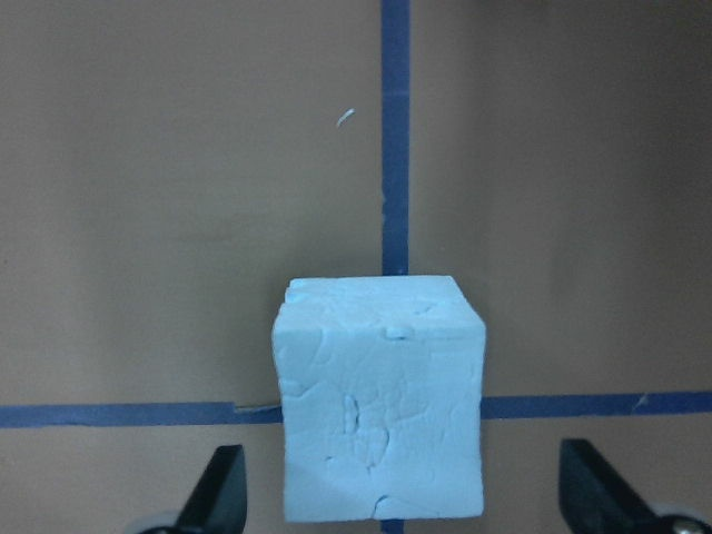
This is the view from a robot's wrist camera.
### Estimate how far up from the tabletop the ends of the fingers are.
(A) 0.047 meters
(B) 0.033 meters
(A)

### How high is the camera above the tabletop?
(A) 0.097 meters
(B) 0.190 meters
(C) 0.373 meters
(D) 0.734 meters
(B)

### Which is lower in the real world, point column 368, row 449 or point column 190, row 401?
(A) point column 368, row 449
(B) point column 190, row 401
(B)

